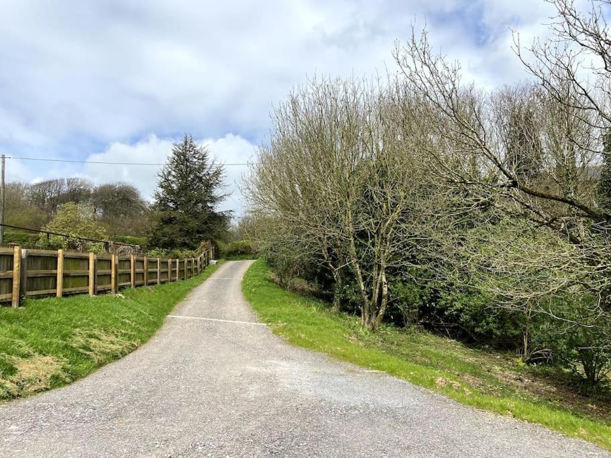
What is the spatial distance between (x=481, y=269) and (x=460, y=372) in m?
2.84

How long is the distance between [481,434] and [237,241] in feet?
139

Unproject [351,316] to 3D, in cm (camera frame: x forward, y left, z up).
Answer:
(1466, -170, -323)

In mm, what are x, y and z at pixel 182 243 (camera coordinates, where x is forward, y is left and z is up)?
(32438, 10023, -1198)

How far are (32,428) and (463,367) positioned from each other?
8351 mm

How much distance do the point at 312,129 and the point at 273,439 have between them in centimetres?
1107

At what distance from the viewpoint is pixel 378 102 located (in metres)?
12.9

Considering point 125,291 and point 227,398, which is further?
point 125,291

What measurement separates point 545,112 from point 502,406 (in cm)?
515

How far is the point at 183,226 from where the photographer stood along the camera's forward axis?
32.2 m

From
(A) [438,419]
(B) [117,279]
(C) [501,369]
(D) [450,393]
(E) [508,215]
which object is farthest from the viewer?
(B) [117,279]

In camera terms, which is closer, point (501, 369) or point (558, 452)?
point (558, 452)

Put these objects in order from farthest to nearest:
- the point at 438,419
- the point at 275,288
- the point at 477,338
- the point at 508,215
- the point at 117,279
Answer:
1. the point at 275,288
2. the point at 477,338
3. the point at 117,279
4. the point at 508,215
5. the point at 438,419

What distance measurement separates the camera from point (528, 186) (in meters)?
7.14

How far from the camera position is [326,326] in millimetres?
10234

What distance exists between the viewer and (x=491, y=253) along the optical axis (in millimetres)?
7359

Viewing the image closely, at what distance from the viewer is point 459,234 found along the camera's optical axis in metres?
11.0

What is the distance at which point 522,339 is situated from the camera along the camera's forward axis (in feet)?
38.4

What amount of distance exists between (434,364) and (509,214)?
3.65m

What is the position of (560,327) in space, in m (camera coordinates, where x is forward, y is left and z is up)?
(8.38, -5.34, -2.07)

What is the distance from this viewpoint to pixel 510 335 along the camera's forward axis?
1172 centimetres

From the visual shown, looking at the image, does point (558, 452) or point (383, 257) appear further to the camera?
point (383, 257)

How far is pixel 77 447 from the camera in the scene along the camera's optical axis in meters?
3.33
